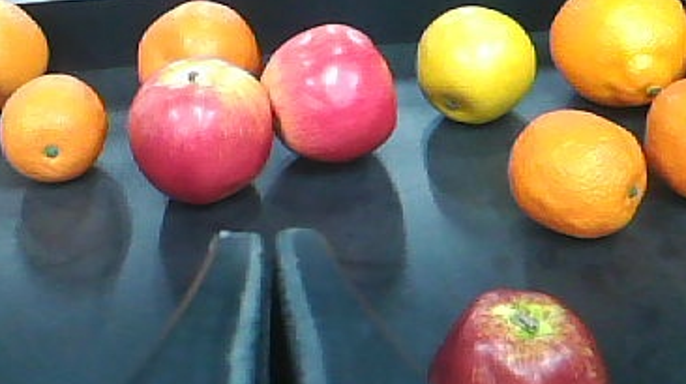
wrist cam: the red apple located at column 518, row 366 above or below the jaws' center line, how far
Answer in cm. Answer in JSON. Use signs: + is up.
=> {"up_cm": -16.6}
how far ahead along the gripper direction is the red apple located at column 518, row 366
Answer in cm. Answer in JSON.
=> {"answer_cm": 19.4}
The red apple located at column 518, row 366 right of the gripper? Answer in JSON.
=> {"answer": true}
